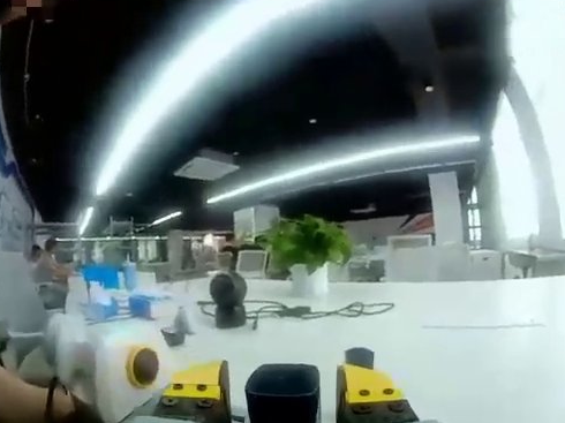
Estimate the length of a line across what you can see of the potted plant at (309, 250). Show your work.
Real size ≈ 25.7 cm
Opposite edges: (285, 269), (341, 227)
Size in pixels = sqrt((341 - 285)^2 + (269 - 227)^2) = 70 px
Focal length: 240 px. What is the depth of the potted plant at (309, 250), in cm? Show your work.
Depth = focal length * real size / size in pixels = 240 * 25.7 / 70 = 88.1 cm
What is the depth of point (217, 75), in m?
1.87
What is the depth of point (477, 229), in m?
3.89
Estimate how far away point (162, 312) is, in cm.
60.1
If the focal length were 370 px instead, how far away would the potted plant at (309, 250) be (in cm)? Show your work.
Depth = focal length * real size / size in pixels = 370 * 25.7 / 70 = 135.8 cm
